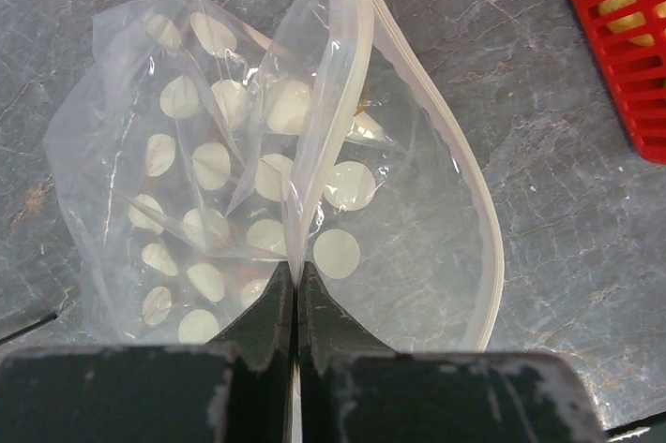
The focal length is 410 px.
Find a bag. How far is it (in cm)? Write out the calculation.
Pixel: (252, 150)
Edge pixels: (52, 171), (479, 171)
Apparent size = 479 - 52 = 427 px
Physical size: about 32.0 cm
Depth = focal length * physical size / apparent size = 410 * 32.0 / 427 = 30.7 cm
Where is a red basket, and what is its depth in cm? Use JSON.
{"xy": [639, 67], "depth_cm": 26.7}
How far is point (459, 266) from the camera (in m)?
0.320
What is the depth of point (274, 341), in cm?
8.0
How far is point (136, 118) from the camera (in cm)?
29.2
